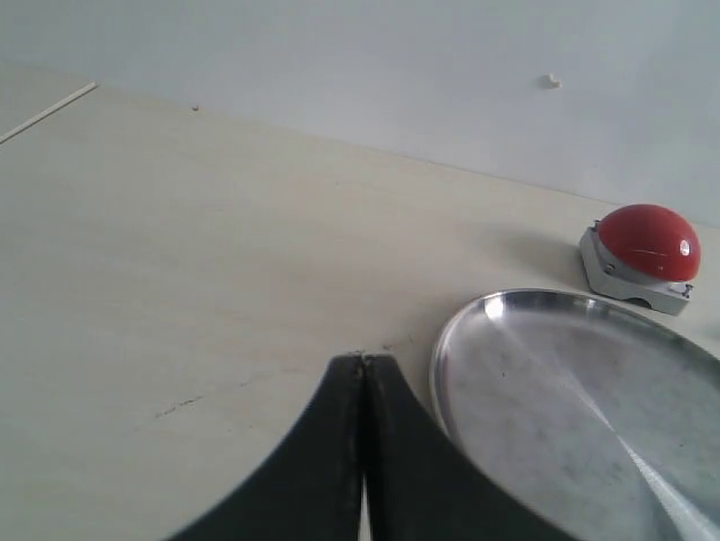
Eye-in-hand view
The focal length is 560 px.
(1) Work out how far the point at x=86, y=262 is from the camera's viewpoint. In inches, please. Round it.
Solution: Around 16 in.
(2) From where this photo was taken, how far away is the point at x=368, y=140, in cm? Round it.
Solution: Around 67 cm.
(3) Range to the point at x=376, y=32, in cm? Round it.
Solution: Around 59 cm.
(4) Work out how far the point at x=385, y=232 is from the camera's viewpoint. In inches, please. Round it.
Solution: Around 21 in.
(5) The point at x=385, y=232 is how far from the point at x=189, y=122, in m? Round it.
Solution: Around 0.28 m.
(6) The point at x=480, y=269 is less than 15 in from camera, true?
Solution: No.
